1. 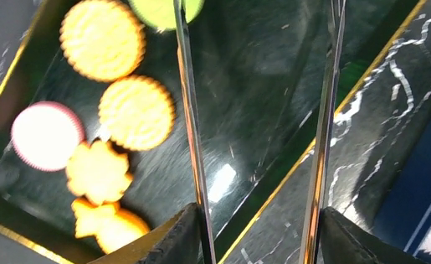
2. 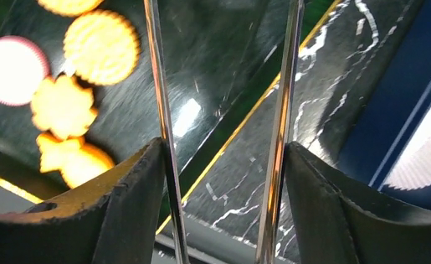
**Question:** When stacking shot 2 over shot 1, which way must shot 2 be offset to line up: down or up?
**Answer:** down

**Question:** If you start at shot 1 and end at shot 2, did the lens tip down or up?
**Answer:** down

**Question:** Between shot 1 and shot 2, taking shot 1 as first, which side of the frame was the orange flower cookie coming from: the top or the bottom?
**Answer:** the bottom

